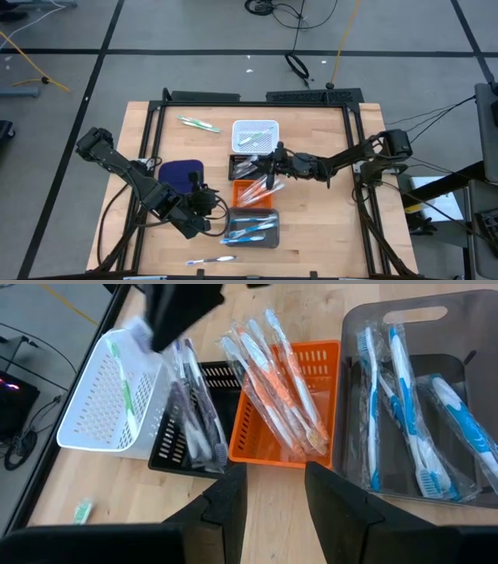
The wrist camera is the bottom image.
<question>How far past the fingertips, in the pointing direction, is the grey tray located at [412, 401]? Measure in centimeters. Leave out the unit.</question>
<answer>15.2</answer>
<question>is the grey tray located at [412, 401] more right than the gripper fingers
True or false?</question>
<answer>true</answer>
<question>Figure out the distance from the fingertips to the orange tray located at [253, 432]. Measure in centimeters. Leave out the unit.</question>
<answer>20.9</answer>
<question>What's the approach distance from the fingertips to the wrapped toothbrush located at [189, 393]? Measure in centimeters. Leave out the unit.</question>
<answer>23.4</answer>
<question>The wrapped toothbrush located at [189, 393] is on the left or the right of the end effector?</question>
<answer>left</answer>
